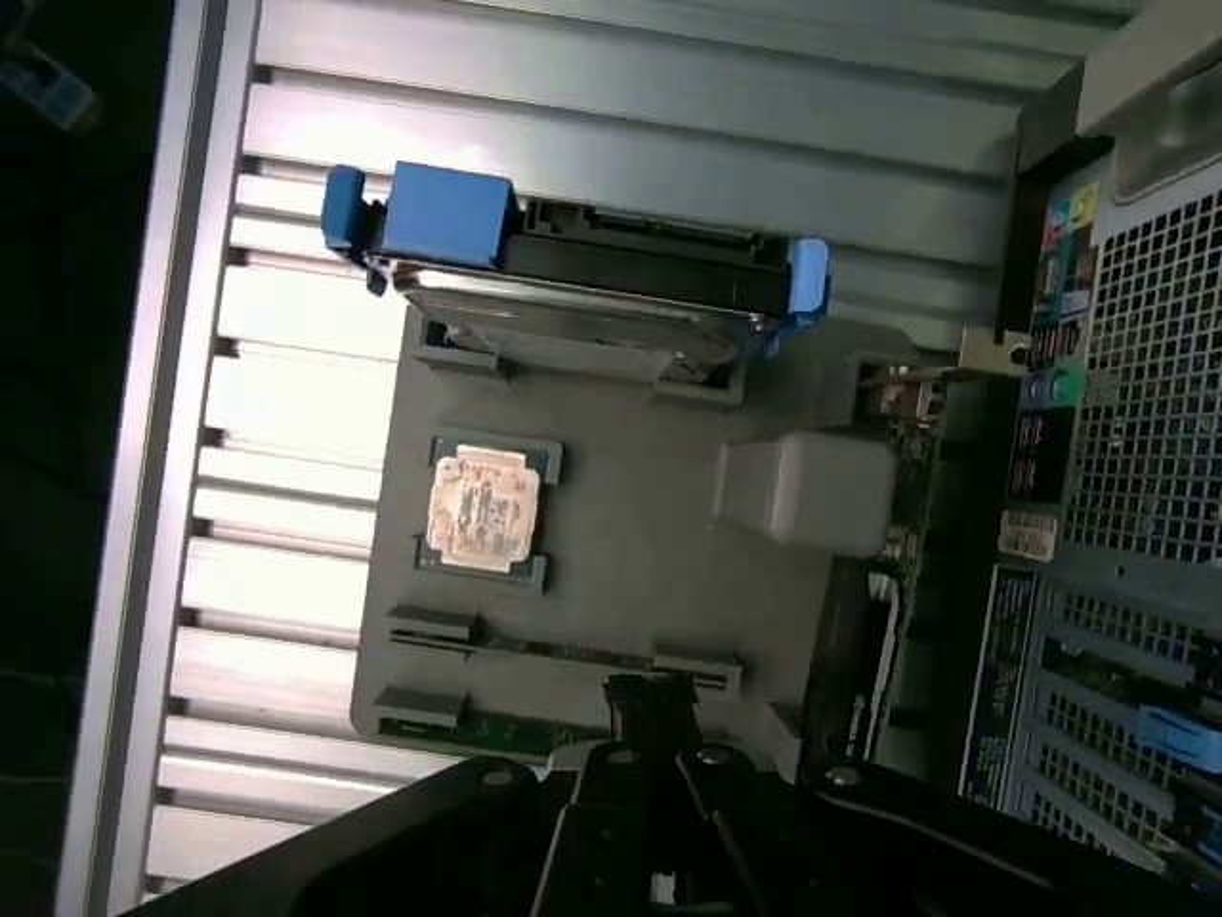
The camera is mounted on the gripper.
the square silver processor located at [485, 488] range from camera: 0.306 m
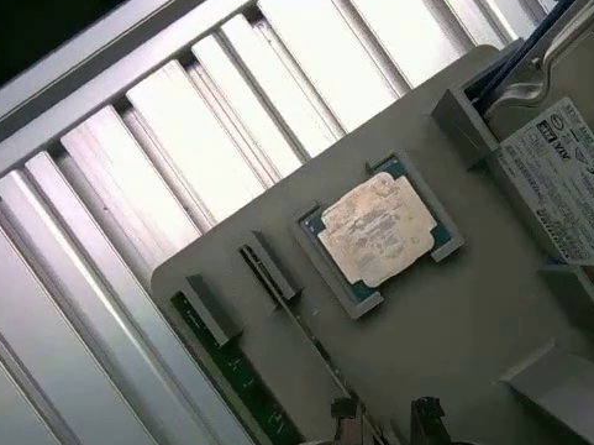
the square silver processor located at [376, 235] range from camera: 0.224 m
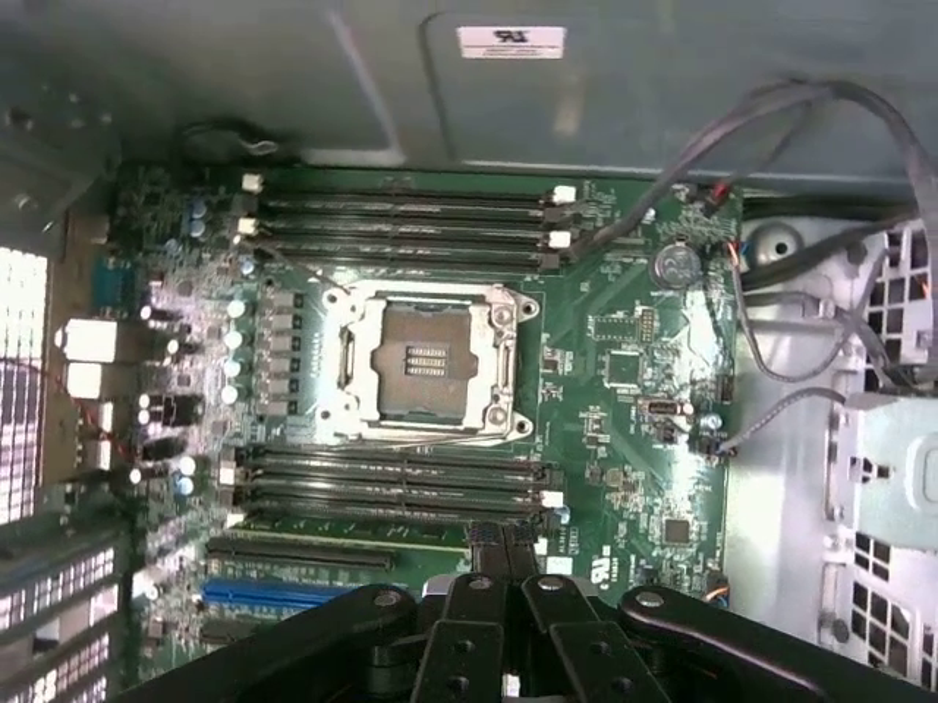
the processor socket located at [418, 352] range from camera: 0.275 m
